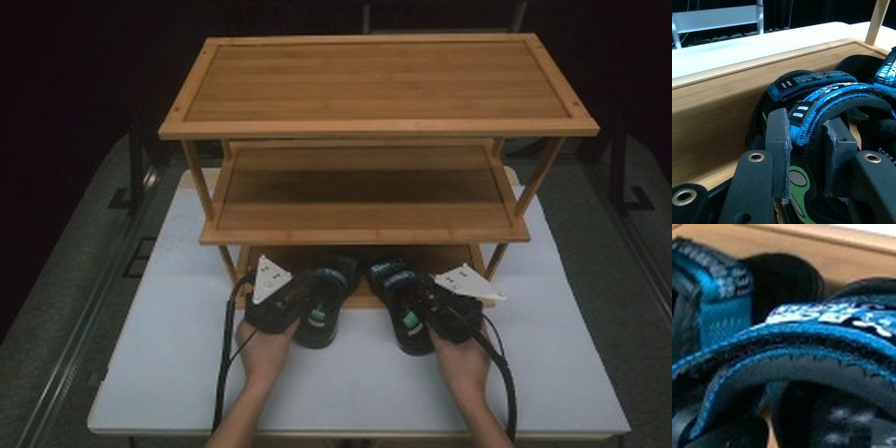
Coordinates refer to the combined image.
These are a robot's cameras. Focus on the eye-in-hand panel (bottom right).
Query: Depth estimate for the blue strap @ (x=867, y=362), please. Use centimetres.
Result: 7.8 cm or so.
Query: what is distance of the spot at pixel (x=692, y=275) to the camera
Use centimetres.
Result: Looks like 18.0 cm.
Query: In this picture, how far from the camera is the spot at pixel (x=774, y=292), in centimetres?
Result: The depth is 22.0 cm.
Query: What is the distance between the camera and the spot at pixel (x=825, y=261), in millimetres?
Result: The depth is 325 mm.
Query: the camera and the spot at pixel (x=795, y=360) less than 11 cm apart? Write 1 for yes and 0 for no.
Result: 1
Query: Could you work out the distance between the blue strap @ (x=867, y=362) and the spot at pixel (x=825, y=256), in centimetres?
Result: Close to 26.0 cm.
